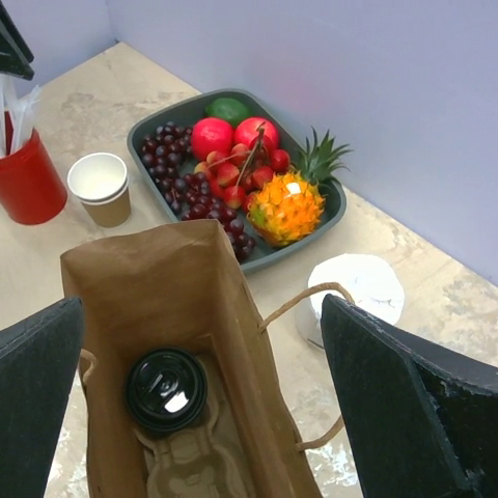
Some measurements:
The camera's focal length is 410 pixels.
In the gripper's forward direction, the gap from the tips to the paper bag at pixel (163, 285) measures 5.0in.
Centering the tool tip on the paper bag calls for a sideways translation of 1.4in left.
